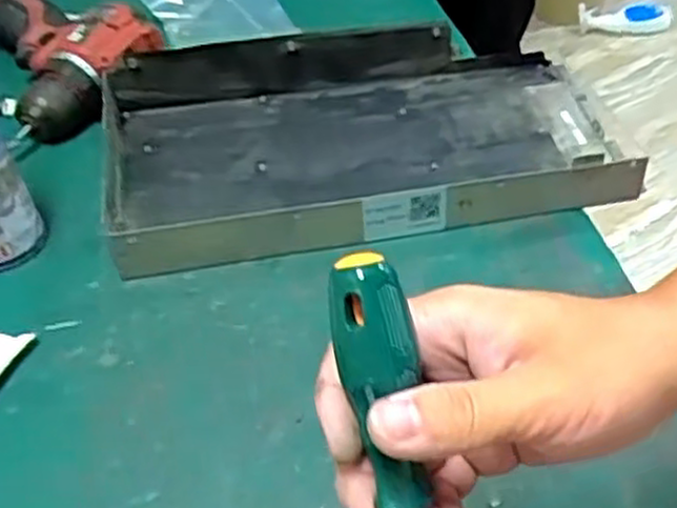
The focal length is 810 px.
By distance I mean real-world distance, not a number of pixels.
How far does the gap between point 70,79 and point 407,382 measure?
0.529 m

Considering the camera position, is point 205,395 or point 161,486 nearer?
point 161,486

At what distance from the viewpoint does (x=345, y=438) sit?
270 millimetres

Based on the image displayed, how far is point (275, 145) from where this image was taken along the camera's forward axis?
2.280 feet

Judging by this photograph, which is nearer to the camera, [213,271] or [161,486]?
[161,486]

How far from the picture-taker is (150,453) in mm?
489

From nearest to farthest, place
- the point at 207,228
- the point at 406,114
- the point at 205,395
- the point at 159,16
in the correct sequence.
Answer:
1. the point at 205,395
2. the point at 207,228
3. the point at 406,114
4. the point at 159,16

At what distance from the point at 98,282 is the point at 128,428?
0.131m

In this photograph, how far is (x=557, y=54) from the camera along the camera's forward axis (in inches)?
88.49

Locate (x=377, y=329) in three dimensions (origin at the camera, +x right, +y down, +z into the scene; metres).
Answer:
(0.013, 0.024, 0.260)

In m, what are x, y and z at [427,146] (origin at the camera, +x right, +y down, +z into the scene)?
(0.075, -0.088, 0.686)

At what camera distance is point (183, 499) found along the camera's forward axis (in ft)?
1.519

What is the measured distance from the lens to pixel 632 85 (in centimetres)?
208.4

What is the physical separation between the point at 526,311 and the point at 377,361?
55mm

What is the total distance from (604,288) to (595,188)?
0.089 m

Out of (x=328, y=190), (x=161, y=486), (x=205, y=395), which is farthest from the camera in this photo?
(x=328, y=190)

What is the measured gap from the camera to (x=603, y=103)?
2020mm

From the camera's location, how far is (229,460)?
481mm

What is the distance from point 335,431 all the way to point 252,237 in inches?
13.13

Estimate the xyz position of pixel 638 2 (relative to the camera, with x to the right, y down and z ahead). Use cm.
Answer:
(87.2, -73.1, 234.5)

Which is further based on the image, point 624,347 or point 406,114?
point 406,114

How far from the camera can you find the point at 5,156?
1.911ft

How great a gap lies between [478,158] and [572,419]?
442mm
